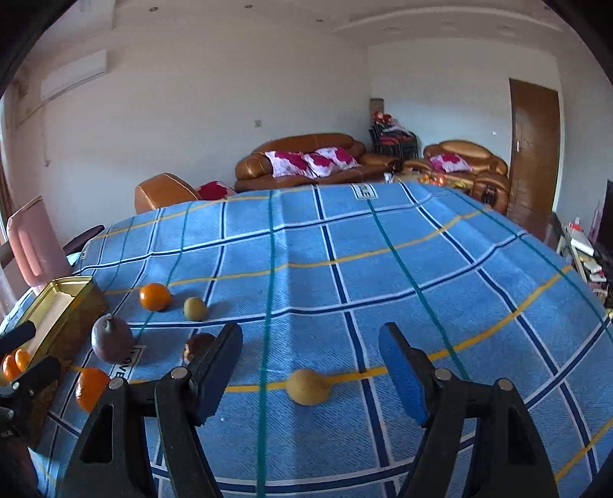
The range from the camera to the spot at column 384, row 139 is 325.5 cm.
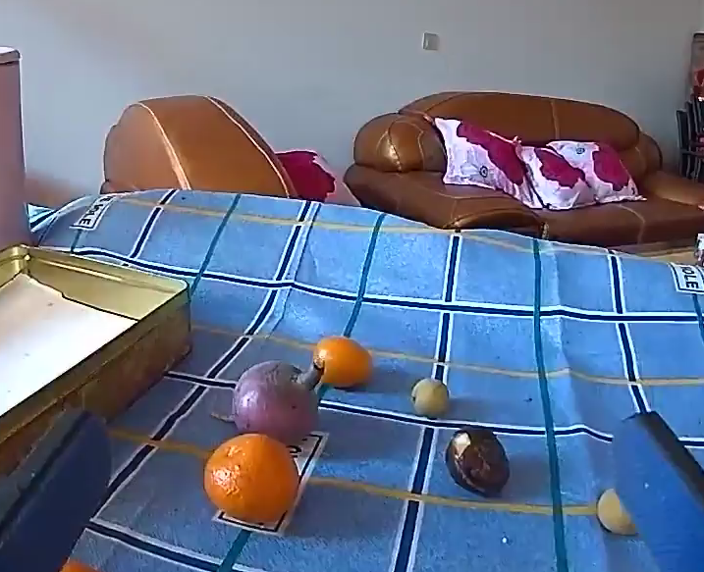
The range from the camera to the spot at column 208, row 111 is 158.5 cm.
